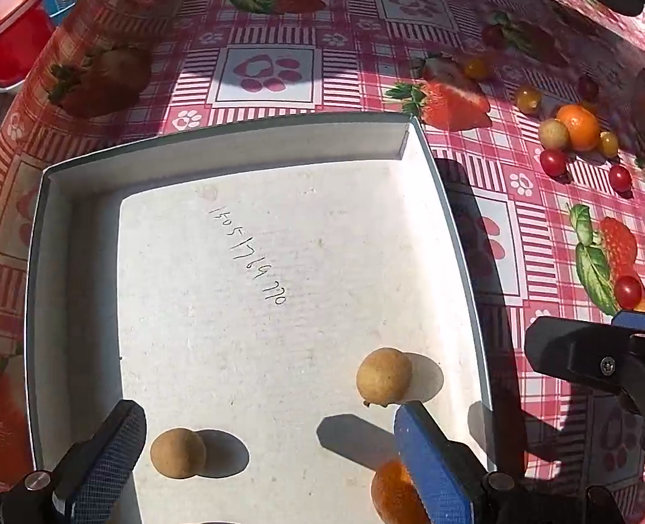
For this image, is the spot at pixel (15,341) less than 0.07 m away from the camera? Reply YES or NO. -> NO
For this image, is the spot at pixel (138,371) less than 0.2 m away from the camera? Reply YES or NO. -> YES
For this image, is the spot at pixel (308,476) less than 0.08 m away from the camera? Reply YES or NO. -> NO
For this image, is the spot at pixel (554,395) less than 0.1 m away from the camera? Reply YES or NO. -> NO
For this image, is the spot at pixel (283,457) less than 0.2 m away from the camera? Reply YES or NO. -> YES
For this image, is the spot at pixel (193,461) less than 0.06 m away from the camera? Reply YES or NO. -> NO
